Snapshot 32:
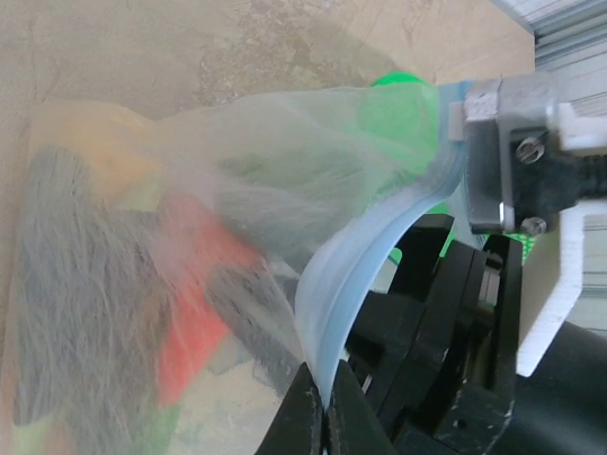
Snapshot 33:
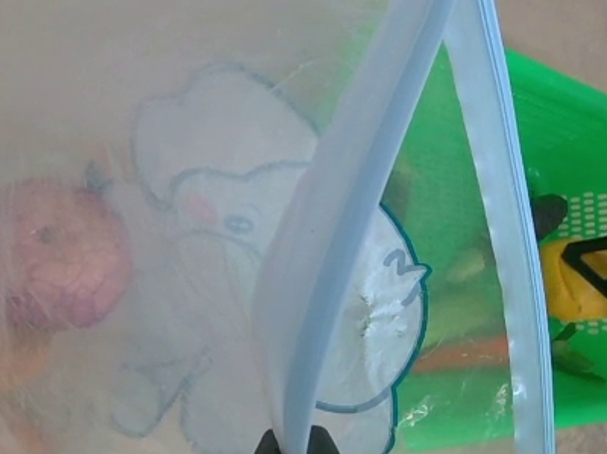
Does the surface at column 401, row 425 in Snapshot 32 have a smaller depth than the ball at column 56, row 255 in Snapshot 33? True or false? true
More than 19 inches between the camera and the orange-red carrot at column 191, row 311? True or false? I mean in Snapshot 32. false
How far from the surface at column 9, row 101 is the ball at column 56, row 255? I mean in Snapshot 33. about 3.3 inches
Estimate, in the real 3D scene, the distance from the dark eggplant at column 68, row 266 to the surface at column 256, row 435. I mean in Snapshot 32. about 8.2 inches
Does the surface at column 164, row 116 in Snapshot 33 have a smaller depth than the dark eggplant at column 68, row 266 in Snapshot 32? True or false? false
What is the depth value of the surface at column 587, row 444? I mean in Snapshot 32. about 4.8 inches
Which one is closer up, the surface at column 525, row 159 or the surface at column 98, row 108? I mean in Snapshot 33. the surface at column 98, row 108
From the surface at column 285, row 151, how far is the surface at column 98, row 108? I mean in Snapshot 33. about 4.9 inches
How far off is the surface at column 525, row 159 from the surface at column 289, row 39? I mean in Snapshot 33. about 11.4 inches
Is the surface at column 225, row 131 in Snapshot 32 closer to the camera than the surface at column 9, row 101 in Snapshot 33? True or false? false
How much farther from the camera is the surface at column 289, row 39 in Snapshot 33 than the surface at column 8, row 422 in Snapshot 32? 5.3 inches
